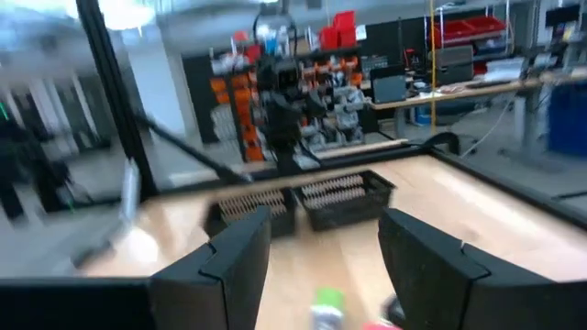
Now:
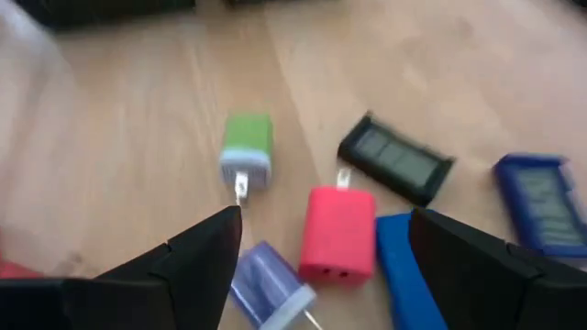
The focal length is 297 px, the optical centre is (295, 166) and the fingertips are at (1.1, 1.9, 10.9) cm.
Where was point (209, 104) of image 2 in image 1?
[304, 286]
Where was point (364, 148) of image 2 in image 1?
[396, 310]
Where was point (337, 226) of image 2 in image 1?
out of view
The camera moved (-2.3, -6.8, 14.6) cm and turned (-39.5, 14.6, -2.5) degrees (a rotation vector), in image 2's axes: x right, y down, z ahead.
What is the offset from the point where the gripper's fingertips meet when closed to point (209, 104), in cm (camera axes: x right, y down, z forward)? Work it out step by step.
Match in image 1: (304, 286)
Lens distortion: small, but there's too little parallax to triangulate reliably
Depth: about 20.8 cm
Right of the camera = (x - centre x) * depth / focal length = (209 - 295) * 20.8 / 297 = -6.0 cm
Down from the camera = (y - centre y) * depth / focal length = (104 - 166) * 20.8 / 297 = -4.3 cm
From the fingertips = (right, down, depth) - fingertips = (-6.0, -4.3, 20.8) - (1.1, 1.9, 10.9) = (-7.1, -6.2, 9.9) cm
Is that point where the fingertips would close? no
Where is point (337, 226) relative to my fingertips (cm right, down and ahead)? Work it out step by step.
Match in image 1: out of view, so can't triangulate
Depth: about 12.7 cm
Right of the camera = (x - centre x) * depth / focal length = (337 - 295) * 12.7 / 297 = 1.8 cm
Down from the camera = (y - centre y) * depth / focal length = (226 - 166) * 12.7 / 297 = 2.6 cm
From the fingertips = (right, down, depth) - fingertips = (1.8, 2.6, 12.7) - (1.1, 1.9, 10.9) = (0.7, 0.7, 1.8) cm
Is that point where the fingertips would close? maybe
